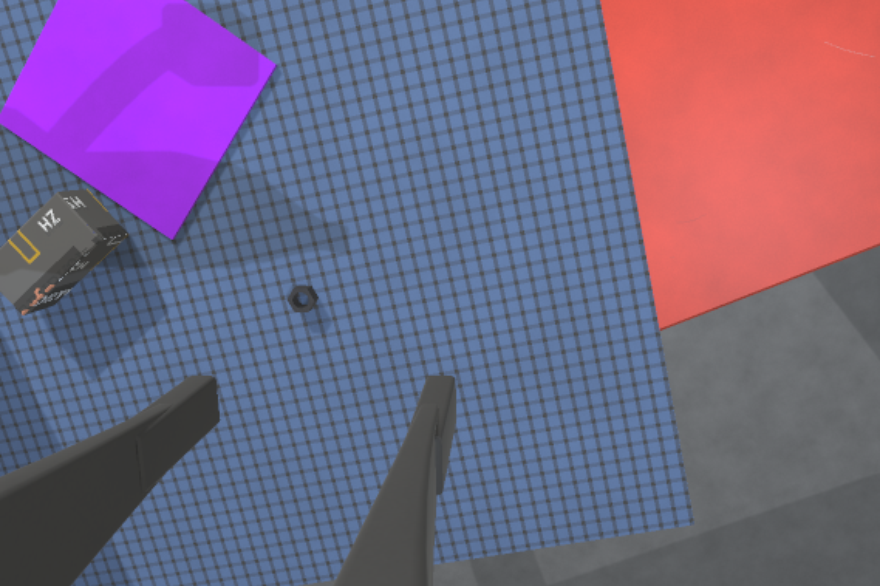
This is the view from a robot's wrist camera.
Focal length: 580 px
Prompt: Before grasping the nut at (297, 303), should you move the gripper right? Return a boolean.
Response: False

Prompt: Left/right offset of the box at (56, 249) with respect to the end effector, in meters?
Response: Left: 0.182 meters.

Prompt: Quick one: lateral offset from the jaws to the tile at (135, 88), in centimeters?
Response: Left: 14.5 centimeters.

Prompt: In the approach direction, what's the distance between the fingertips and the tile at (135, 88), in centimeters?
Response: 16.7 centimeters.

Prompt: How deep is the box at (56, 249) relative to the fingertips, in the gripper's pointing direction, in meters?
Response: 0.149 meters.

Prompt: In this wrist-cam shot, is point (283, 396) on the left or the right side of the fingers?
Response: Left.

